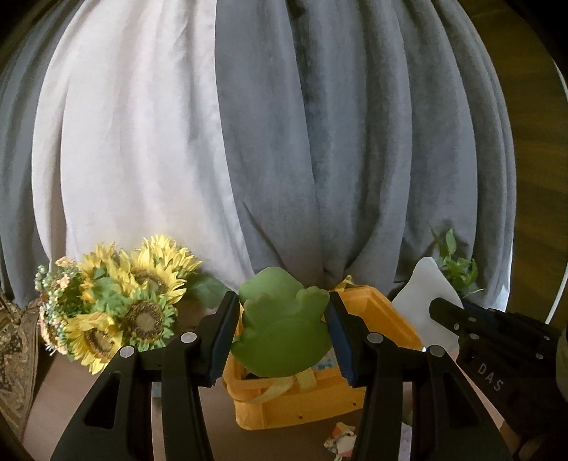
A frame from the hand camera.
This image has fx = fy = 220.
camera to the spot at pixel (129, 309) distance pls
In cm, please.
The camera is 18.4 centimeters from the spot at pixel (129, 309).

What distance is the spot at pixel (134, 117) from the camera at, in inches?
The camera is 10.4 inches from the spot at pixel (134, 117).

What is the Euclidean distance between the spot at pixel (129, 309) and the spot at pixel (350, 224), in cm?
Somewhere around 38.9 centimeters.

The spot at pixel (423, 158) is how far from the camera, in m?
Close to 0.364 meters.

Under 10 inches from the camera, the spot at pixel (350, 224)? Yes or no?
no

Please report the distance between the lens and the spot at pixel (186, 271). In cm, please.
It's about 29.4 centimeters away.

